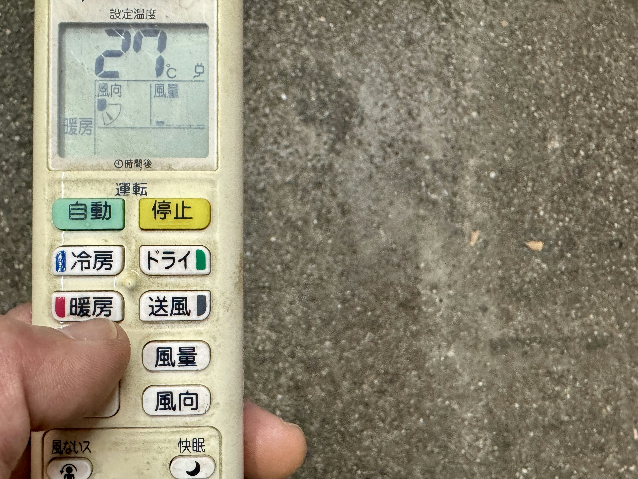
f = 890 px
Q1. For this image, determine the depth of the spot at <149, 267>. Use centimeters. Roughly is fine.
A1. Roughly 25 centimetres from the viewpoint.

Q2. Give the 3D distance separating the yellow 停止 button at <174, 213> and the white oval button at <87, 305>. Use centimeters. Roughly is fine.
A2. The distance is about 4 centimetres.

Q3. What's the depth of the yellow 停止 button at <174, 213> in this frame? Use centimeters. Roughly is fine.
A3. Approximately 25 centimetres.

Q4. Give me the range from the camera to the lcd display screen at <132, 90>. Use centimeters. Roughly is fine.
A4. The camera is 25 centimetres from the lcd display screen at <132, 90>.

